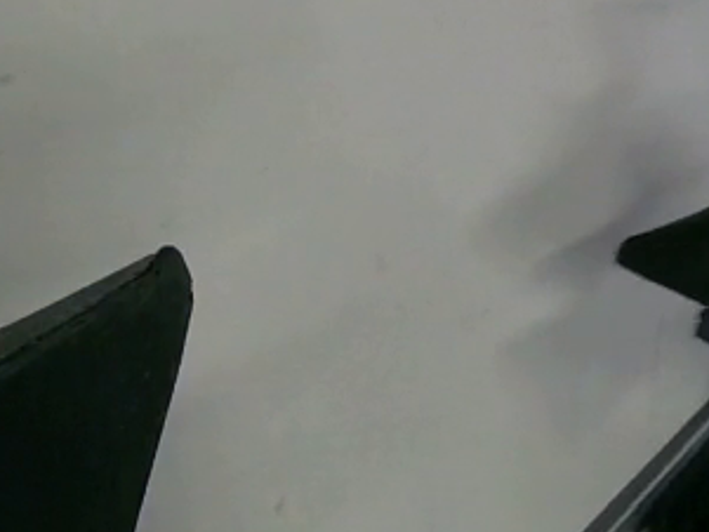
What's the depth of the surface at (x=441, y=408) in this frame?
Seen from the camera, the surface at (x=441, y=408) lies at a depth of 16.9 in.
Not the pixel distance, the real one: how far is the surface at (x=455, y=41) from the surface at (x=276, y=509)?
The distance separating the surface at (x=455, y=41) and the surface at (x=276, y=509) is roughly 9.4 in.
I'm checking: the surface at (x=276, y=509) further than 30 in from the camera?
No.
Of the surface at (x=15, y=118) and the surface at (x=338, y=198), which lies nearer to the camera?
Checking the surface at (x=15, y=118) against the surface at (x=338, y=198), the one with less depth is the surface at (x=15, y=118).
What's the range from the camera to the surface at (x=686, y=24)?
The depth of the surface at (x=686, y=24) is 25.6 in.
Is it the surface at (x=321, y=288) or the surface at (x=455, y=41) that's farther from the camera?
Of the surface at (x=321, y=288) and the surface at (x=455, y=41), the more remote from the camera is the surface at (x=455, y=41).
